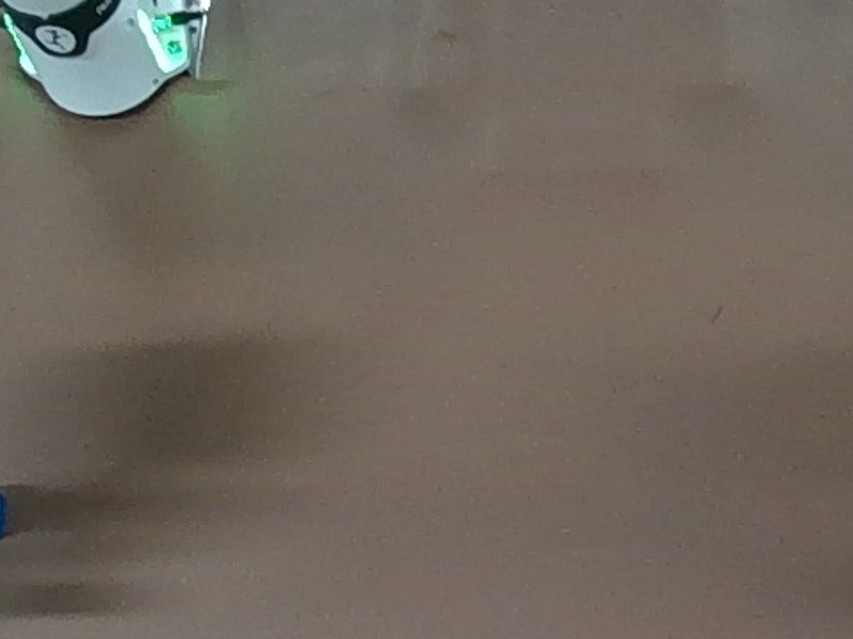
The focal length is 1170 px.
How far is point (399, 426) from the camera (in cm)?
116.4
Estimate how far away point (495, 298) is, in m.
1.205
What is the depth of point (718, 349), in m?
1.180
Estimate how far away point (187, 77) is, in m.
1.309
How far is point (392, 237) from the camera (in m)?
1.233
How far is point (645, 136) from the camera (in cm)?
126.4
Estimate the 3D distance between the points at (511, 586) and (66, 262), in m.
0.591
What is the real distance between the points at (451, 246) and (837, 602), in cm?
53.6
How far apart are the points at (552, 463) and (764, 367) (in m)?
0.235
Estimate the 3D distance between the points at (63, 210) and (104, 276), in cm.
9.8
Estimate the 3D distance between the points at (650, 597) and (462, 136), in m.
0.548
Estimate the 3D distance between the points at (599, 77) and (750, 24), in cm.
18.4
